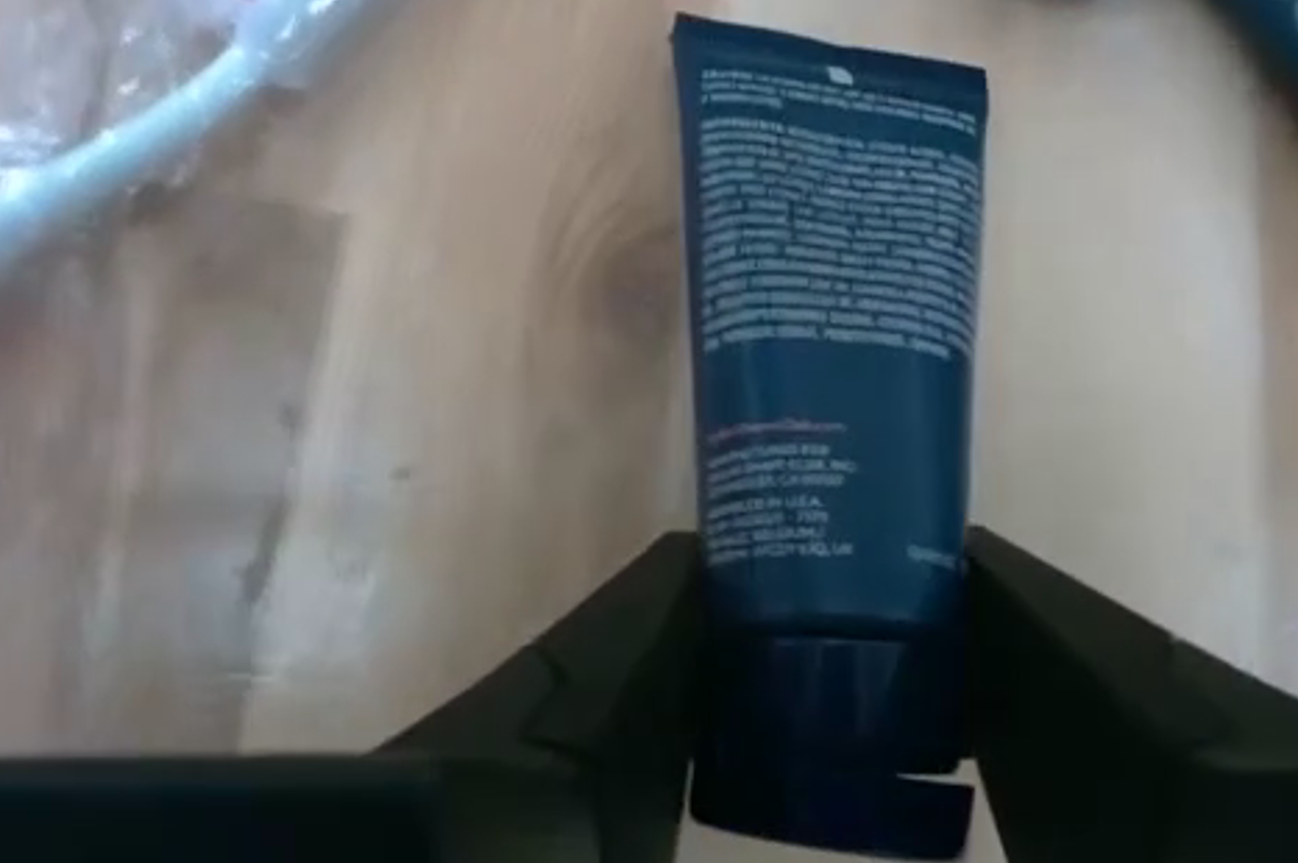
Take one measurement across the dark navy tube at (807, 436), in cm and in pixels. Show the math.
Physical span ≈ 2.8 cm
Endpoints: (696, 434), (969, 441)
Apparent span = sqrt((969 - 696)^2 + (441 - 434)^2) = 273 px
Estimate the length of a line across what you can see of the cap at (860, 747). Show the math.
Physical span ≈ 2.5 cm
Endpoints: (700, 747), (962, 747)
Apparent span = 962 - 700 = 262 px
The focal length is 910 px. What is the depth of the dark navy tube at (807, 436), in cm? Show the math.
Depth = focal length * physical span / apparent span = 910 * 2.8 / 273 = 9.3 cm
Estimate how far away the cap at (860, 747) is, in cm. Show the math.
Depth = focal length * physical span / apparent span = 910 * 2.5 / 262 = 8.7 cm
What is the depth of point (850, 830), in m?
0.08
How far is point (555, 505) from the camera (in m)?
0.11
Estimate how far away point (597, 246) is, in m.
0.12
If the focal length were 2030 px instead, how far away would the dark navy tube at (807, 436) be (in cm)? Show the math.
Depth = focal length * physical span / apparent span = 2030 * 2.8 / 273 = 20.8 cm
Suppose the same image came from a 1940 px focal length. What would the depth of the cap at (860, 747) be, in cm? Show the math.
Depth = focal length * physical span / apparent span = 1940 * 2.5 / 262 = 18.5 cm
